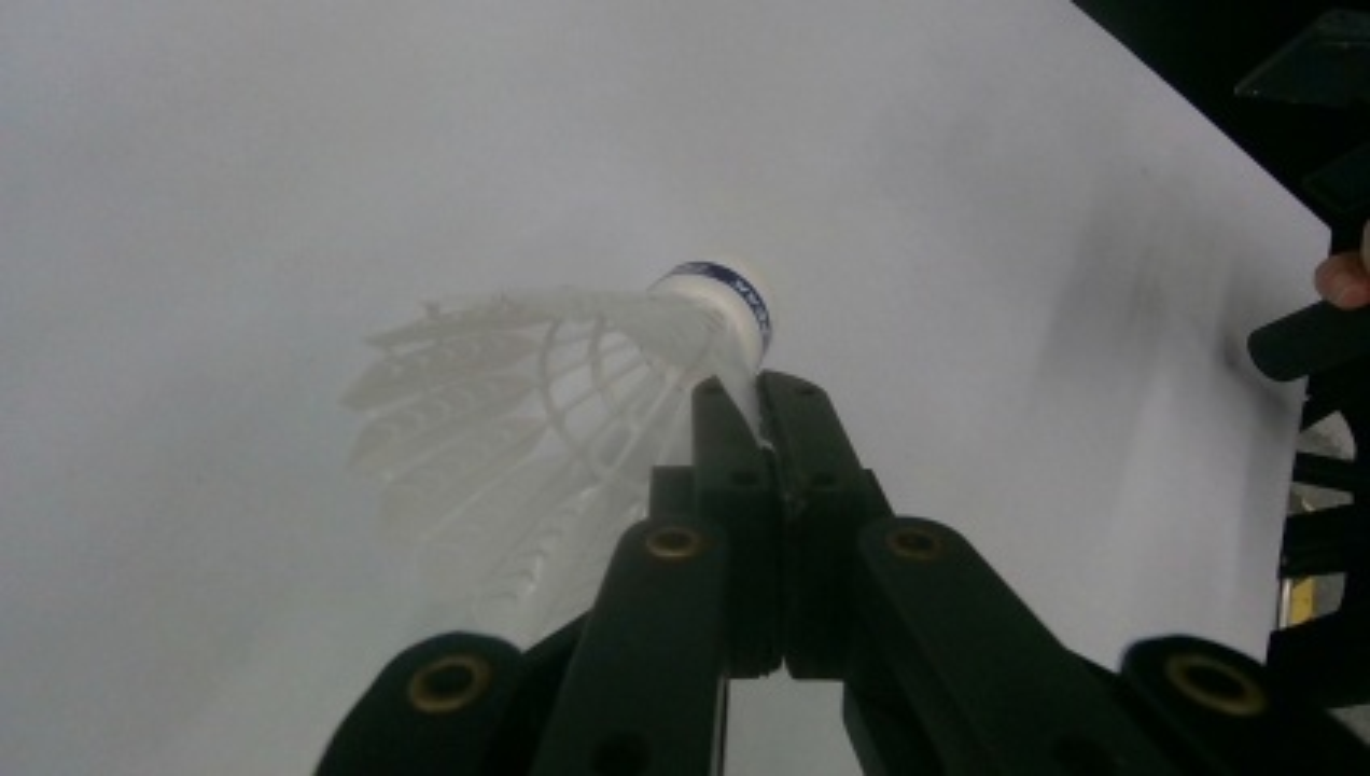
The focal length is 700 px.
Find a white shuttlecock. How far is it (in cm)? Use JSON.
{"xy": [495, 444], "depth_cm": 16.6}
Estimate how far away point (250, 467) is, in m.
0.150
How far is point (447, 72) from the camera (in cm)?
20.8
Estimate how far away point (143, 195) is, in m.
0.164
